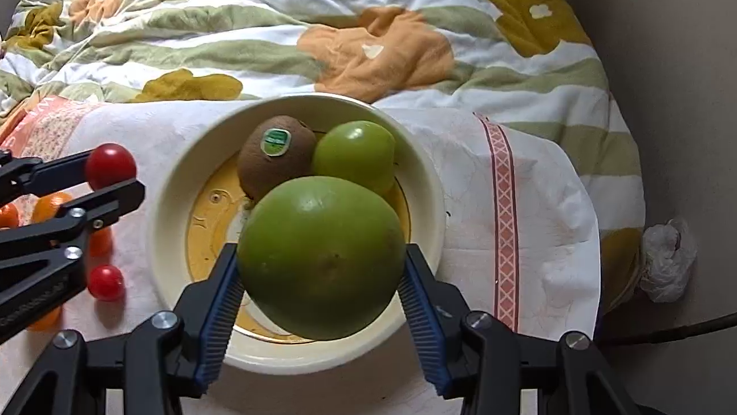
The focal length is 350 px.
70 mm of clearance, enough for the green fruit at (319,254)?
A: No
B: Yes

B

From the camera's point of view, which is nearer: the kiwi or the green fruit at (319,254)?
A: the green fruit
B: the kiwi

A

